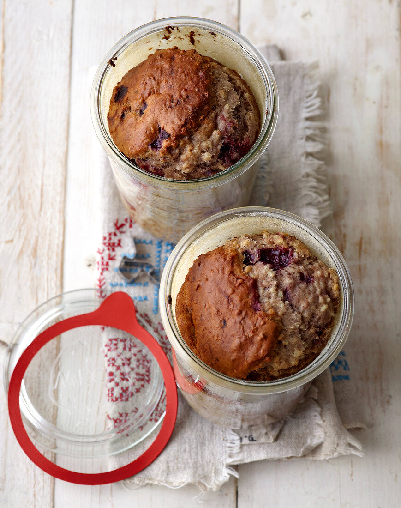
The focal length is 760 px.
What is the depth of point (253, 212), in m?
0.43
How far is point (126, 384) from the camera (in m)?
0.48
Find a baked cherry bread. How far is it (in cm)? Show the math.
Location: (258, 307)
Opposite edges: (177, 323), (338, 290)
Size in the image = √((338 - 177)² + (323 - 290)²) = 164 px
Actual size ≈ 8.8 cm
Depth = focal length × actual size / size in the image = 760 × 8.8 / 164 = 40.8 cm
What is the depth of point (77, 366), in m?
0.49
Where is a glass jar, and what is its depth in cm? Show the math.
Location: (171, 194)
Opposite edges: (172, 239), (194, 19)
Size in the image = √((194 - 172)² + (239 - 19)²) = 221 px
Actual size ≈ 13.2 cm
Depth = focal length × actual size / size in the image = 760 × 13.2 / 221 = 45.4 cm
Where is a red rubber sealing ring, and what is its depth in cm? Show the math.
Location: (104, 317)
Opposite edges: (70, 480), (122, 293)
Size in the image = √((122 - 70)² + (480 - 293)²) = 194 px
Actual size ≈ 12.2 cm
Depth = focal length × actual size / size in the image = 760 × 12.2 / 194 = 47.8 cm
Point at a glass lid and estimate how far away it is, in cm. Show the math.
Location: (87, 379)
Opposite edges: (84, 290), (92, 473)
Size in the image = √((92 - 84)² + (473 - 290)²) = 183 px
Actual size ≈ 11.7 cm
Depth = focal length × actual size / size in the image = 760 × 11.7 / 183 = 48.6 cm
